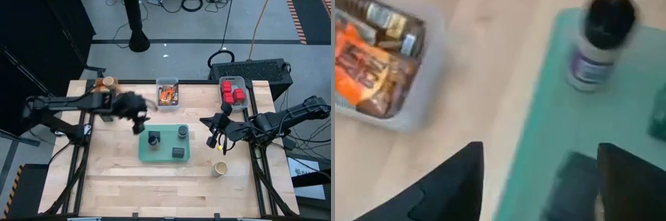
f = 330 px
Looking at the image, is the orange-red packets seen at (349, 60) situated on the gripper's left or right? left
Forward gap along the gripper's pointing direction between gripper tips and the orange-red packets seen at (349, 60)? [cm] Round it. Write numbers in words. twenty-four centimetres
